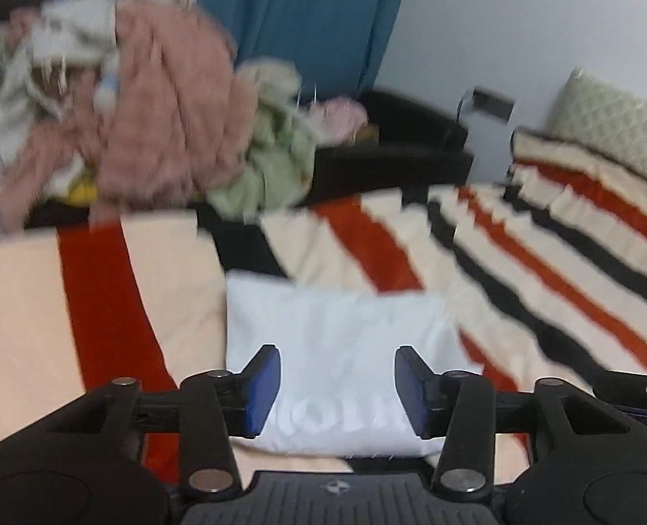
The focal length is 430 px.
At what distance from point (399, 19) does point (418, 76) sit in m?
0.33

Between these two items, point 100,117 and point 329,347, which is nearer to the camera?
point 329,347

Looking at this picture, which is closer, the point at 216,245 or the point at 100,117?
the point at 216,245

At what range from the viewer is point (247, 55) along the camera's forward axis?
151.7 cm

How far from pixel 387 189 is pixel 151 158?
0.74 m

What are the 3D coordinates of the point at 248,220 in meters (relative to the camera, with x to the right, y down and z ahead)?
(-0.109, -0.061, 0.617)

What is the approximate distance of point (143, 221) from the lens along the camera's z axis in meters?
0.54

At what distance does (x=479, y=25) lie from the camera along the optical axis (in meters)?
1.45

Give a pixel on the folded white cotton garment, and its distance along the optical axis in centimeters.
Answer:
(335, 358), 41.2 centimeters

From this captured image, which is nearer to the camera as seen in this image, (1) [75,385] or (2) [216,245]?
(1) [75,385]

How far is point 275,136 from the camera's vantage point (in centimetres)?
126.4

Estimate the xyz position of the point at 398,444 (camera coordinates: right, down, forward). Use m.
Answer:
(0.065, 0.162, 0.354)

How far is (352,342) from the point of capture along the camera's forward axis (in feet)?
1.43

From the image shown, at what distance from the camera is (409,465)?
36.1 centimetres

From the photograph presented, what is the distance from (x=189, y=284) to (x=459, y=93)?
4.930 feet

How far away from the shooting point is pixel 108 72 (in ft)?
2.83

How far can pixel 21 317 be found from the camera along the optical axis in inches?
13.95

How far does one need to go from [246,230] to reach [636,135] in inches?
44.72
